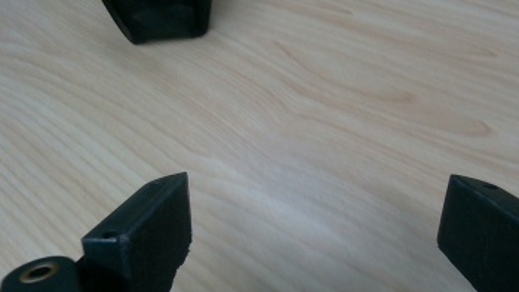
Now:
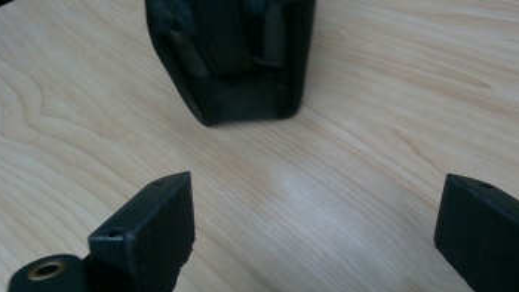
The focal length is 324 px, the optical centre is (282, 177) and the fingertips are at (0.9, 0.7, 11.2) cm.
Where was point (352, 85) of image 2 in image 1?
[249, 12]
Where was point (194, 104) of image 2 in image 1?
[123, 24]
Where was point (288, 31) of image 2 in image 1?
out of view
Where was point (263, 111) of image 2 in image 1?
[179, 31]
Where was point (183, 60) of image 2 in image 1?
out of view
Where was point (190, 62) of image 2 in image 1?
out of view
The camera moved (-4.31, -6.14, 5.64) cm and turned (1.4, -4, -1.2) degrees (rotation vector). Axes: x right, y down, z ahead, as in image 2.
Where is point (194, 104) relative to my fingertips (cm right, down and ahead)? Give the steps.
In image 1: (123, 24)
Lens distortion: small
With the camera's turn undone = (123, 24) rotated by (-1.4, 4, 1.2) degrees = (155, 35)
Shift in y = 35 - 104 = -69 px
Pixels from centre = 35 - 177 = -142 px
Depth = (focal length * move down - pixels from centre * move ahead) / shift = (324 * (-6.14) - (-142) * 5.64) / (-69) = (-1989.36 - (-800.88)) / (-69) = -1188.48 / (-69) = 17.2 cm
Right of the camera = (x - centre x) * depth / focal length = (194 - 282) * 17.2 / 324 = -4.7 cm
Down from the camera = (y - centre y) * depth / focal length = (104 - 177) * 17.2 / 324 = -3.9 cm
From the fingertips = (right, down, depth) - fingertips = (-4.7, -3.9, 17.2) - (0.9, 0.7, 11.2) = (-5.6, -4.6, 6.0) cm
Between the fingers? no
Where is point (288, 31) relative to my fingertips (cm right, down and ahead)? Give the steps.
In image 1: out of view, so can't triangulate
Estimated depth ≈ 13.7 cm
Right of the camera = (x - centre x) * depth / focal length = (288 - 282) * 13.7 / 324 = 0.3 cm
Down from the camera = (y - centre y) * depth / focal length = (31 - 177) * 13.7 / 324 = -6.2 cm
From the fingertips = (right, down, depth) - fingertips = (0.3, -6.2, 13.7) - (0.9, 0.7, 11.2) = (-0.6, -6.9, 2.5) cm
Between the fingers? no
